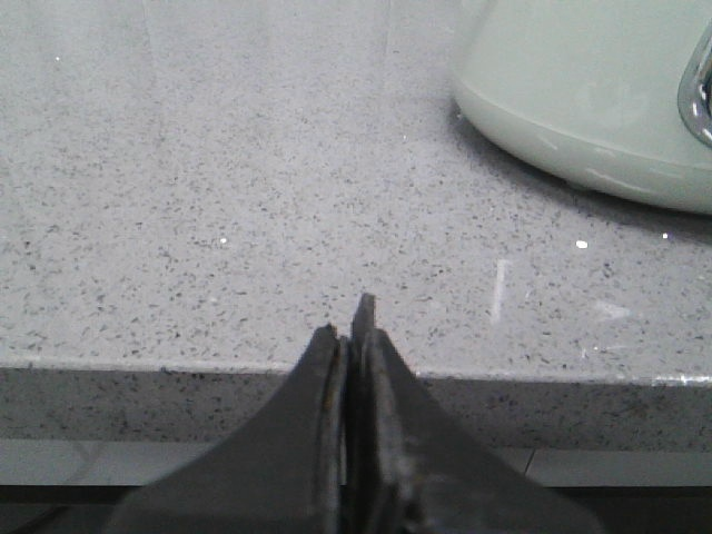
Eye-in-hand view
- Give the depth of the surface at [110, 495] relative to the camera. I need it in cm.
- It's about 19.4 centimeters away.
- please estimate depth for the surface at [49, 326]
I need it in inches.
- It's roughly 7.2 inches from the lens.
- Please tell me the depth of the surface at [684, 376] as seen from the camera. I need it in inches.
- About 7.3 inches.
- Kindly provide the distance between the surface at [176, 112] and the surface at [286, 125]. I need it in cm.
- approx 7.0 centimeters
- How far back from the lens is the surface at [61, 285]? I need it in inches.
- The surface at [61, 285] sits about 7.9 inches away.
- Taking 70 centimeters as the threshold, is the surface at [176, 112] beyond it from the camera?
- No
